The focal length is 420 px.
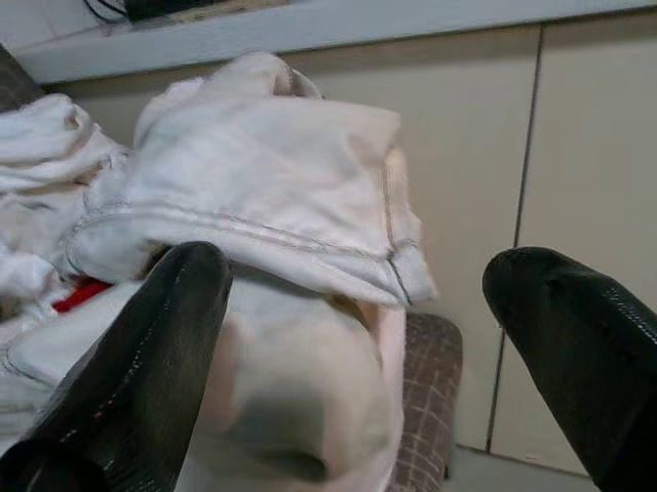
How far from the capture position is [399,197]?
21.1 centimetres

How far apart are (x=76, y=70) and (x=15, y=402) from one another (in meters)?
0.416

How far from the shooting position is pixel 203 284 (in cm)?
8.8

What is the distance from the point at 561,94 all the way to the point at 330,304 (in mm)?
268

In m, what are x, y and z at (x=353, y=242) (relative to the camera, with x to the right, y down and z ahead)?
(0.011, 0.000, 0.177)

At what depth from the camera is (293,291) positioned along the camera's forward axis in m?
0.169

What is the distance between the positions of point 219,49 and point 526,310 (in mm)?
382

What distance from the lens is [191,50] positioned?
39.6 centimetres

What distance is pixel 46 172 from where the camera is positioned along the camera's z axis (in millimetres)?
339

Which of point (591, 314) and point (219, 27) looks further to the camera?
point (219, 27)

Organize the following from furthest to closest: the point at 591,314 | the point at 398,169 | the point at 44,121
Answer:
1. the point at 44,121
2. the point at 398,169
3. the point at 591,314

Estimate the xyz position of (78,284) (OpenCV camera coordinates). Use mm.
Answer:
(-132, 22, 220)

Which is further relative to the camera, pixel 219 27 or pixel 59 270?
pixel 219 27

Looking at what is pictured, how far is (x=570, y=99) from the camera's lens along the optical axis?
1.030 feet

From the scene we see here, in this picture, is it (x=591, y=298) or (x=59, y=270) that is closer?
(x=591, y=298)

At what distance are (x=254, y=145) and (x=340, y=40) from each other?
19.1 cm

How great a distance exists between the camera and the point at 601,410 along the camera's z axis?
0.223ft

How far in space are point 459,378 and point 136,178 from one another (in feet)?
1.301

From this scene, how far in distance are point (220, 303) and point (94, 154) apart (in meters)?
0.348

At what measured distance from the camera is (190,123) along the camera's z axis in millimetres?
199

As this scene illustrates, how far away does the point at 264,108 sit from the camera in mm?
202

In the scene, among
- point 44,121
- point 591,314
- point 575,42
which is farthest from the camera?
point 44,121

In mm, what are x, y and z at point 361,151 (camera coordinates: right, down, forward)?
(17, -45, 201)
